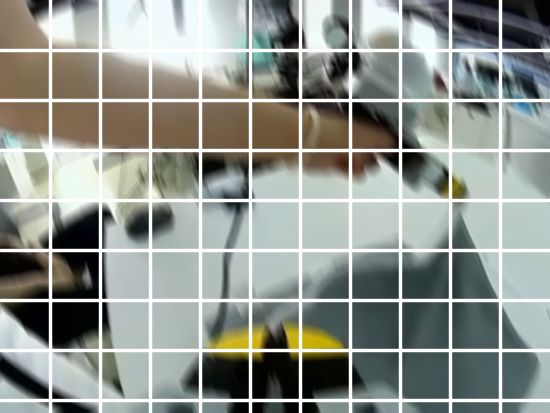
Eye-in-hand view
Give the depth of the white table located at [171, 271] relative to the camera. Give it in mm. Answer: 356 millimeters
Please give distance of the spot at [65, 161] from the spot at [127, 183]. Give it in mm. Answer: 2257 millimeters
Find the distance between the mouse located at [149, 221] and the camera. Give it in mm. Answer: 422 millimeters
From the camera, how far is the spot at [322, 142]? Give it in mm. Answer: 192 millimeters
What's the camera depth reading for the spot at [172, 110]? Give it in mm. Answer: 141 millimeters
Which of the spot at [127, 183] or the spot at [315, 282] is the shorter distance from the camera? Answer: the spot at [315, 282]
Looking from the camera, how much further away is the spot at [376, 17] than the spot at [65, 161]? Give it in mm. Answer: 723 millimeters
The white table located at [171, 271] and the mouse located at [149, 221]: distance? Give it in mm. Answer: 120 millimeters
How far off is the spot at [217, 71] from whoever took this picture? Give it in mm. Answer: 3110 millimeters
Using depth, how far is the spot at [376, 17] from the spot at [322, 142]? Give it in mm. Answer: 5686 millimeters
